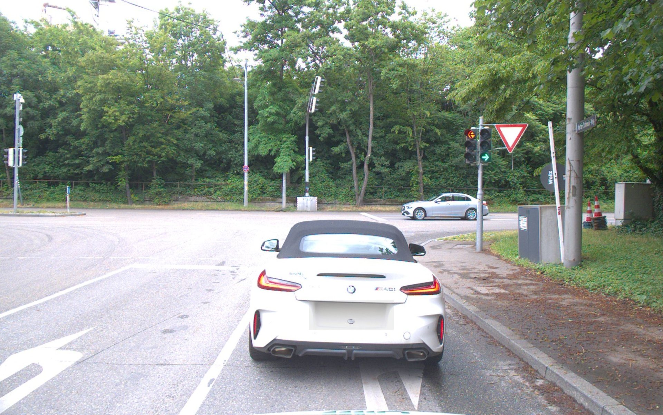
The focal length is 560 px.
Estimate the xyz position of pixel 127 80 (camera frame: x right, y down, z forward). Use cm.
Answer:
(-1335, -750, 3560)

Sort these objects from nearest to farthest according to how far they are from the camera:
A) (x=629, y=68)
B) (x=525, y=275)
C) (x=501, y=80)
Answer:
(x=629, y=68), (x=525, y=275), (x=501, y=80)

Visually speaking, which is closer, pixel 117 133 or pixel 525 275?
pixel 525 275

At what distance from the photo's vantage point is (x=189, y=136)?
1548 inches

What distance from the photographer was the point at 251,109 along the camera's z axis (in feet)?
152

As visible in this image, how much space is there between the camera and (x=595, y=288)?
362 inches

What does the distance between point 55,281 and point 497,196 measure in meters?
36.4

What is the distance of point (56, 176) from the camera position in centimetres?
4066

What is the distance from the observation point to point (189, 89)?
129ft

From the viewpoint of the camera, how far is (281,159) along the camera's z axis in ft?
130

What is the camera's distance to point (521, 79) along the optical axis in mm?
16124

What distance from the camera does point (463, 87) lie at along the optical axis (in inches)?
746

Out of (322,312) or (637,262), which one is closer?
(322,312)

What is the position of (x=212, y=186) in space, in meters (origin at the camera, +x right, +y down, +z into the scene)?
(-9.12, -1.24, 40.94)

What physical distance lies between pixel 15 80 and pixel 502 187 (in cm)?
3729

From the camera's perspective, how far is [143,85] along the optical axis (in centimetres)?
3858

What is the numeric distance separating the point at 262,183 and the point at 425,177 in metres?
11.8

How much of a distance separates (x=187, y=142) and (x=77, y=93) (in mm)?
7583

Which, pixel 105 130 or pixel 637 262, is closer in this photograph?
pixel 637 262

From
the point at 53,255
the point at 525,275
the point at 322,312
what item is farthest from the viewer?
the point at 53,255

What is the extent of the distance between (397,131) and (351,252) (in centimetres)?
3438

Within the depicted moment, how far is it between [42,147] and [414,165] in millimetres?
28621

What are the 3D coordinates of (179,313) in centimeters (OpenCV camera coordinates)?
(-210, 139, 743)
